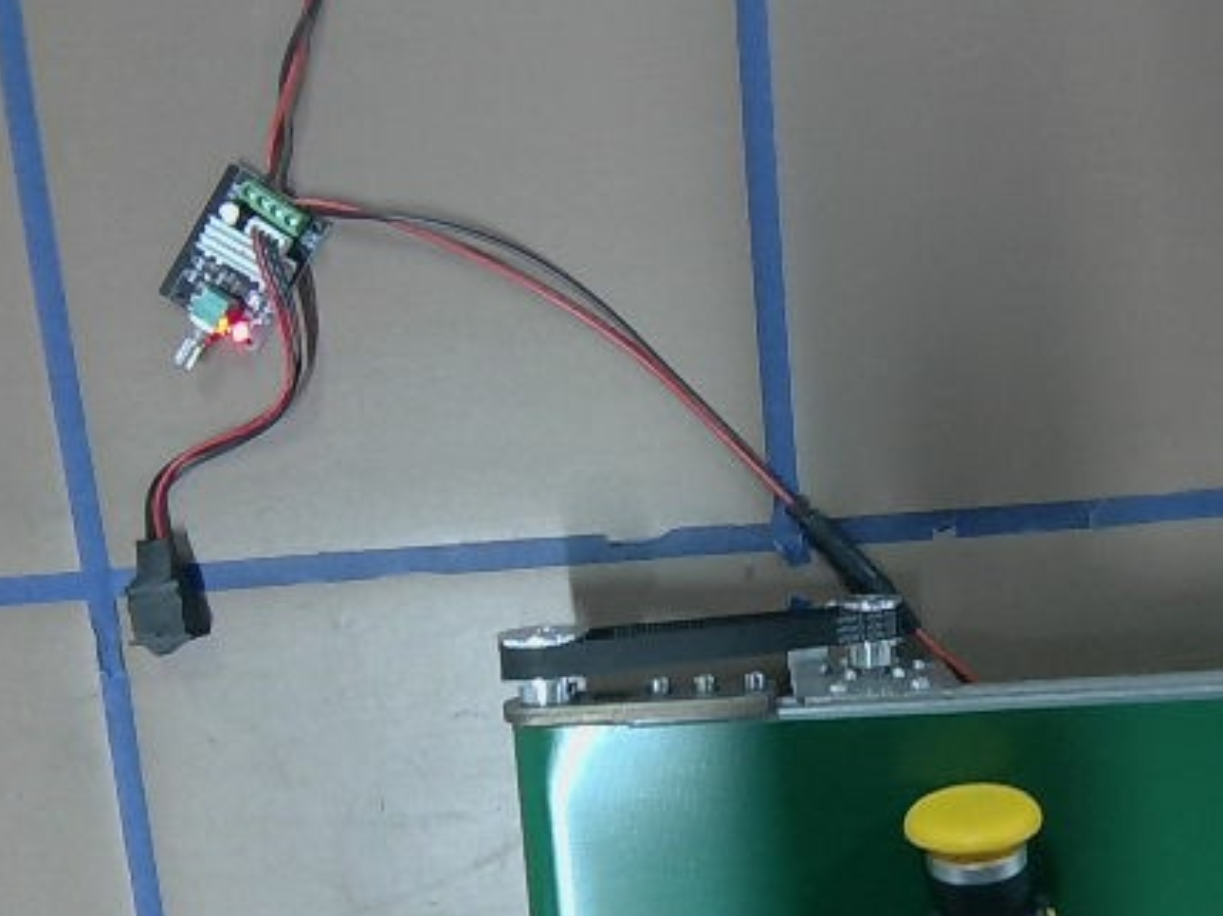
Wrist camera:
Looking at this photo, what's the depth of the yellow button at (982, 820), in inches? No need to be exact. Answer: 15in from the camera.
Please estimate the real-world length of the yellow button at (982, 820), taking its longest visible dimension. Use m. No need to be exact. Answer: It measures roughly 0.04m.
